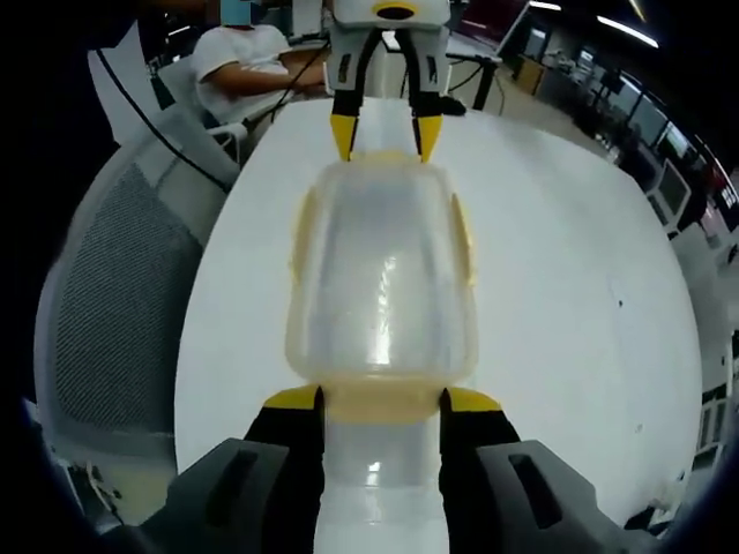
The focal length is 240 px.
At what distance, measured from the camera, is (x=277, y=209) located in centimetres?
27.5

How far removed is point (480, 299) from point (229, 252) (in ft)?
0.924

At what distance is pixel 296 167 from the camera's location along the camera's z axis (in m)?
0.312

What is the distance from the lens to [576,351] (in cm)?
20.5

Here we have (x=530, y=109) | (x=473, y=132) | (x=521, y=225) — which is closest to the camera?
(x=521, y=225)

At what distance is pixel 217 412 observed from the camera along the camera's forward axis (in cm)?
16.9

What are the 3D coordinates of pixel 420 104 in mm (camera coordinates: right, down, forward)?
(34, -144, 160)

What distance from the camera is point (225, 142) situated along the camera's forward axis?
1.841ft

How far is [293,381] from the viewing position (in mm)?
190

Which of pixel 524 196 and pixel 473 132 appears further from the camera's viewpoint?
pixel 473 132

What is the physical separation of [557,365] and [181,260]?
1.551 ft

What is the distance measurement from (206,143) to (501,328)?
1.451ft

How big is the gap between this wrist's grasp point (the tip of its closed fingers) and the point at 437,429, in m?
0.093

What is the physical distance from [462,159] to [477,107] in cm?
49.4

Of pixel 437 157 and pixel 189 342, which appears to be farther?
pixel 437 157

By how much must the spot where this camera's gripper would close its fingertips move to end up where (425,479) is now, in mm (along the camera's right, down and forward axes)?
(28, 114, 26)

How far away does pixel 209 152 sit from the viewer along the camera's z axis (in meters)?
0.255

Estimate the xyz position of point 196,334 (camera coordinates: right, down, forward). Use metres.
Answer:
(-0.192, 0.057, 0.201)

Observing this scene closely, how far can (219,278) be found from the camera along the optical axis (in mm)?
230

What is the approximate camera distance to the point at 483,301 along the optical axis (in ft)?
0.751

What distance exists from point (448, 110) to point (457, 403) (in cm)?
53.1

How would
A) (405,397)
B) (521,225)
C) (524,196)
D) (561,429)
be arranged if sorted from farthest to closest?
(524,196), (521,225), (561,429), (405,397)

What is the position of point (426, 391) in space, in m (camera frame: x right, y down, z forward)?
(0.024, 0.057, 0.114)

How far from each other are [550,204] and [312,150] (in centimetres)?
38.5

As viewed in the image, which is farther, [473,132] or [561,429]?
[473,132]

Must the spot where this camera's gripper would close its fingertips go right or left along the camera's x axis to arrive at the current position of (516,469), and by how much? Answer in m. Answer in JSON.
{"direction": "right", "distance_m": 0.026}

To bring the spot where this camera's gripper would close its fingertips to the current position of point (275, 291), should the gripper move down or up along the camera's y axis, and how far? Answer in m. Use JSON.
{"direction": "up", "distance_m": 0.044}
